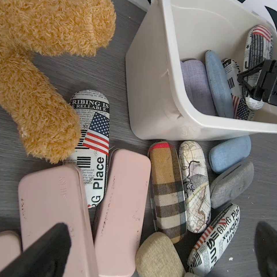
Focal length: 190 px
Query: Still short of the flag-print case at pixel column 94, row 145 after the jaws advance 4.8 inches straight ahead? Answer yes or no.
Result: yes
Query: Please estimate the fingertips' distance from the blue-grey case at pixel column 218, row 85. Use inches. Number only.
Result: 13
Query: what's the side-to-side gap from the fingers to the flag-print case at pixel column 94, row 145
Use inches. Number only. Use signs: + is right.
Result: -4
